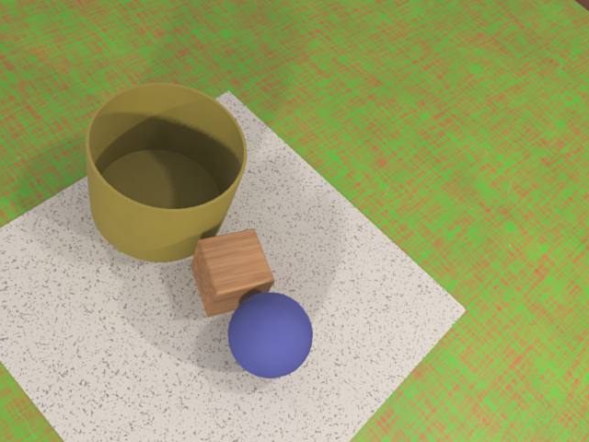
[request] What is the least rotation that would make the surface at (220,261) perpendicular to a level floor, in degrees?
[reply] 90
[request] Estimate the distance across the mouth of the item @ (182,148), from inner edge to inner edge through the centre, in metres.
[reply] 0.125
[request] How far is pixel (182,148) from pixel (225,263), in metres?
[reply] 0.150
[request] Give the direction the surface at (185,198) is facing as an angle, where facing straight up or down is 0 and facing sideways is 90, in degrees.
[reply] 0
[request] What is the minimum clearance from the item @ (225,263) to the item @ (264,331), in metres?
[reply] 0.004
